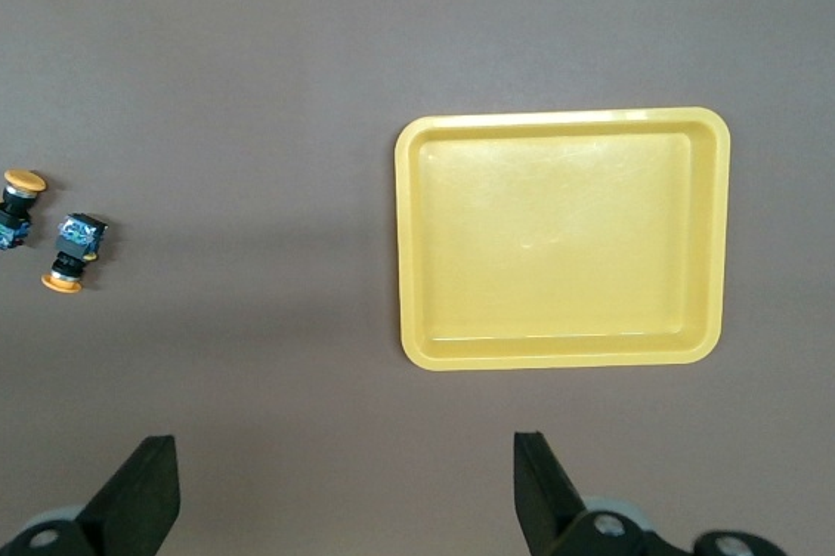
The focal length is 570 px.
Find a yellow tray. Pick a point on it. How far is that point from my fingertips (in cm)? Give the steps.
Where the fingertips would meet: at (347, 444), depth ≈ 16.4 cm
Yellow tray: at (563, 238), depth ≈ 60.6 cm
Ahead = object depth − fingertip depth = 60.6 − 16.4 = 44.2 cm
Right of the fingertips ≈ 20.1 cm
Down from the fingertips ≈ -5.7 cm
Straight-line distance = √(ahead² + right² + down²) = √(44.2² + 20.1² + (-5.7)²) = 48.9 cm
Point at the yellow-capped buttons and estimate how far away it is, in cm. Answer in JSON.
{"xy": [12, 209], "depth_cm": 59.3}
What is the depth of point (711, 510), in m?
0.646
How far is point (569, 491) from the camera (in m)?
0.118
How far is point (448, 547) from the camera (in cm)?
66.3
